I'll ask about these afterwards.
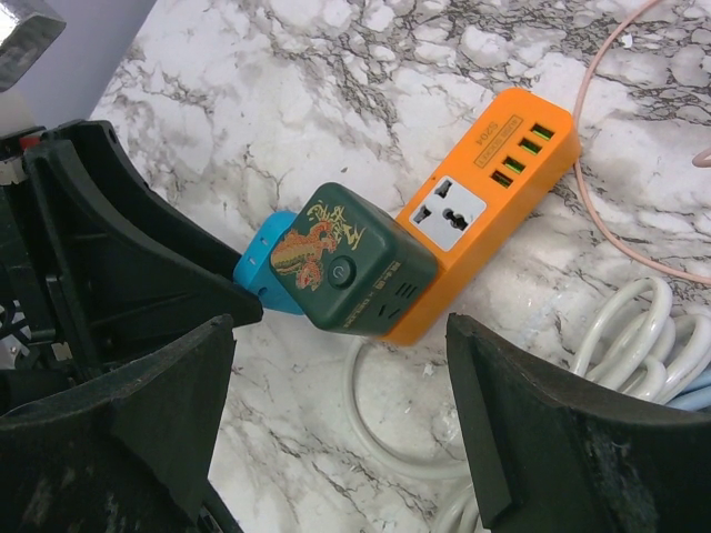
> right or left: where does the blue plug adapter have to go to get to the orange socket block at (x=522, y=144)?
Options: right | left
right
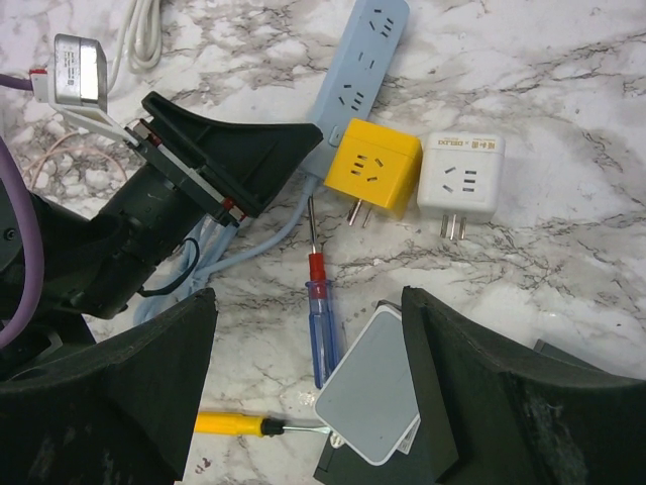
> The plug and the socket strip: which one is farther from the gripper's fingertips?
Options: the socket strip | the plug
the socket strip
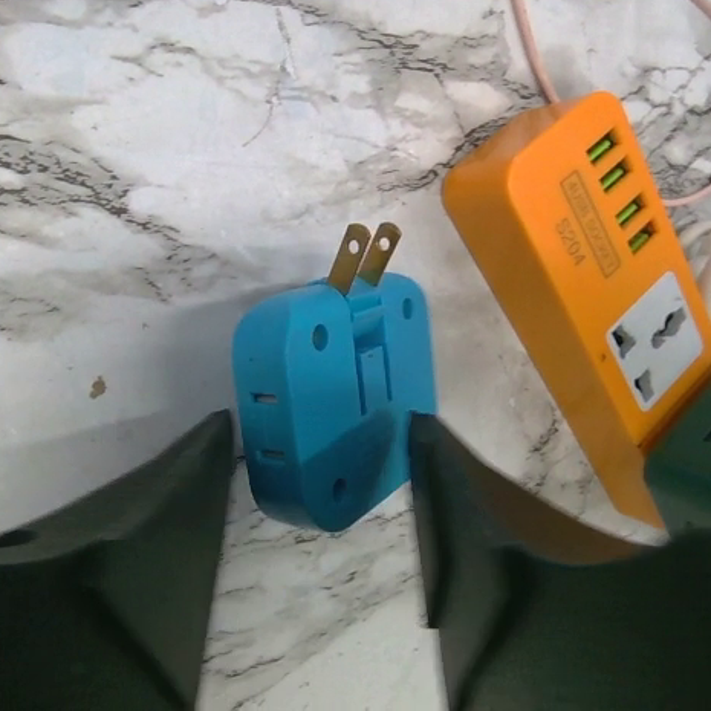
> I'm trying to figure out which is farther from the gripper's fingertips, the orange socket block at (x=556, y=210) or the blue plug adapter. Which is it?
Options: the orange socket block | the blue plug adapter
the orange socket block
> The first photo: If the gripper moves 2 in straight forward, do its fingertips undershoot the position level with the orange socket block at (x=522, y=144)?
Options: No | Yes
Yes
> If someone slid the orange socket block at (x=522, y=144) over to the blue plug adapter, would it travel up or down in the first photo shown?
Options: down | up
down
